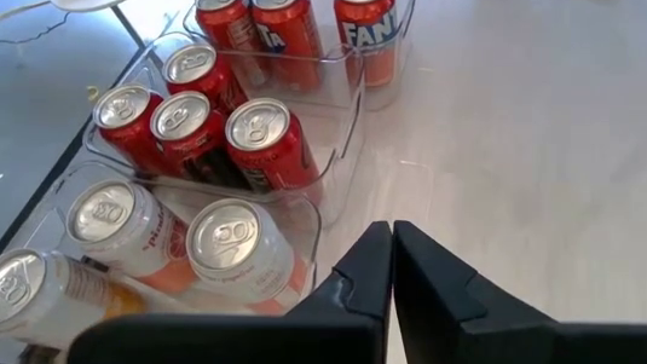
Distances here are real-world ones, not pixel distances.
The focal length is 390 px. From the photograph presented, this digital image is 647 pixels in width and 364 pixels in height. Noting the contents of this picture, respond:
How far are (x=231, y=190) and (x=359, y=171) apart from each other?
14.6cm

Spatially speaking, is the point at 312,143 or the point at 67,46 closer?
the point at 312,143

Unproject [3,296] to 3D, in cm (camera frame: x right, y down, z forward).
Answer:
(-22.7, 8.1, 28.8)

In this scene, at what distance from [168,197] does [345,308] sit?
430mm

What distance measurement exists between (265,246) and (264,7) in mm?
271

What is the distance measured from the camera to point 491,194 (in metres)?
0.385

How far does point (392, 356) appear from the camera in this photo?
33.0cm

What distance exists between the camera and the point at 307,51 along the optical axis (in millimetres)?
453

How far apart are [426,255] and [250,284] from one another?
0.222 meters

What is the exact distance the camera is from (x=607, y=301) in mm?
316

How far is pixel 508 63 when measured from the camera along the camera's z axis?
466 mm

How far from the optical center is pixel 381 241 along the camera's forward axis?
9.0 centimetres

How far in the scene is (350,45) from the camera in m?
0.419

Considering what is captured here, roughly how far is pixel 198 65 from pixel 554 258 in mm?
375

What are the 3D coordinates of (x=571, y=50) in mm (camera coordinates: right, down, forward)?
(304, -162, 458)

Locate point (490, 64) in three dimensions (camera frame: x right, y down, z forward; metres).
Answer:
(0.207, -0.146, 0.471)

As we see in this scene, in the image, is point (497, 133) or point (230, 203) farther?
point (497, 133)

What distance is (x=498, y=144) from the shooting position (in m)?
0.412

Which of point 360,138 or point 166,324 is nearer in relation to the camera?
point 166,324

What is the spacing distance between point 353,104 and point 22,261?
300 mm

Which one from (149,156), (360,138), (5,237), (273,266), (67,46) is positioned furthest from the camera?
(67,46)

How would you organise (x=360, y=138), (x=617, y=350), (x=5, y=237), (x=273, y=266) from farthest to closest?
(x=5, y=237)
(x=360, y=138)
(x=273, y=266)
(x=617, y=350)

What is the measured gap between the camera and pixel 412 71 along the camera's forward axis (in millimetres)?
489
